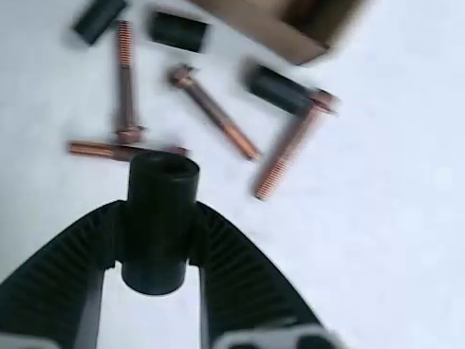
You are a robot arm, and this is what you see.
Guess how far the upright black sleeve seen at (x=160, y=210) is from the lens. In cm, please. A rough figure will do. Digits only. 12
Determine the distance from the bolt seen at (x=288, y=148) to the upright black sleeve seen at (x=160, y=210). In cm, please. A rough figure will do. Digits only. 15
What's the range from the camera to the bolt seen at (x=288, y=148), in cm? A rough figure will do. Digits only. 25
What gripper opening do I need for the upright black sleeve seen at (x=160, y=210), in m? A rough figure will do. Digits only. 0.02
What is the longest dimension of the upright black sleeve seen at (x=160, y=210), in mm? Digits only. 43
